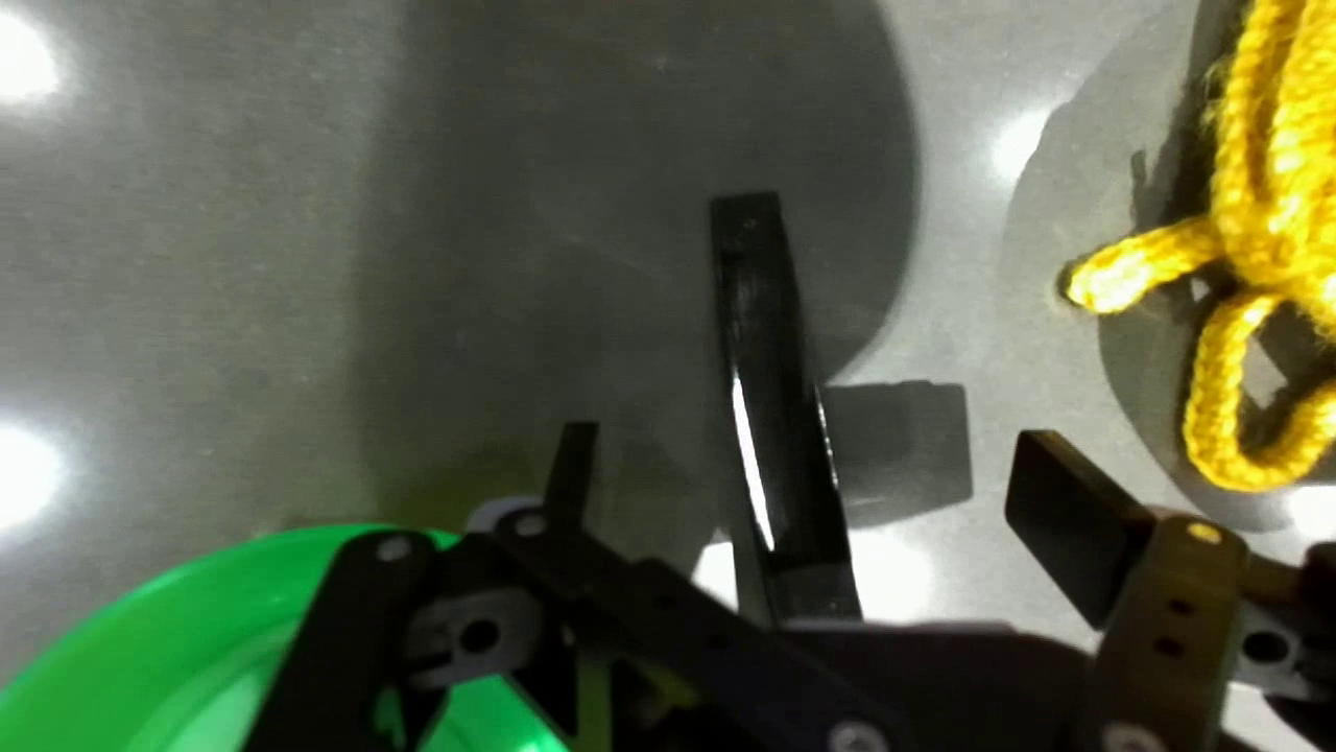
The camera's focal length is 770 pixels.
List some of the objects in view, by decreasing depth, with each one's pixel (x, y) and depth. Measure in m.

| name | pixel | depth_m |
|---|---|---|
| yellow rope | [1271, 215] | 0.166 |
| green plastic bowl | [187, 659] | 0.146 |

